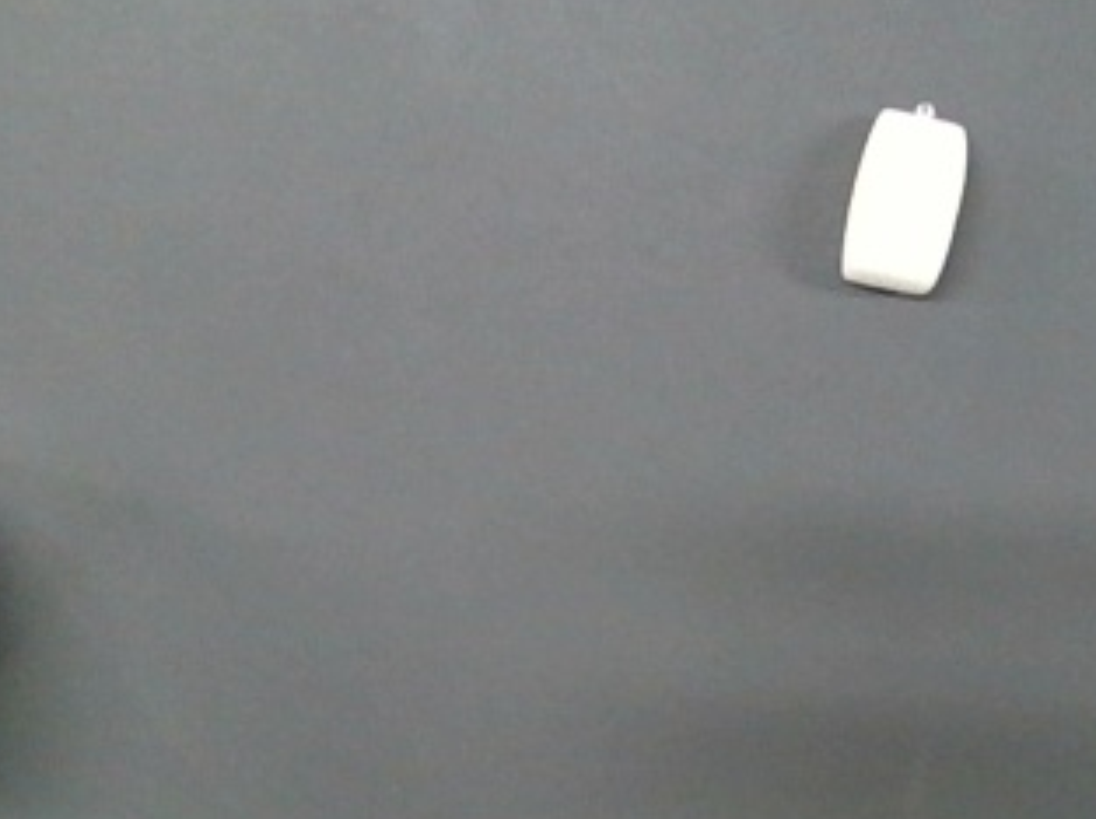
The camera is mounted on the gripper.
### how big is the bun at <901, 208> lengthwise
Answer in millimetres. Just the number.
70

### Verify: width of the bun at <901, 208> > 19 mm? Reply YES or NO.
YES

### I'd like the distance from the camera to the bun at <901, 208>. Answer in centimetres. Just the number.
48.4

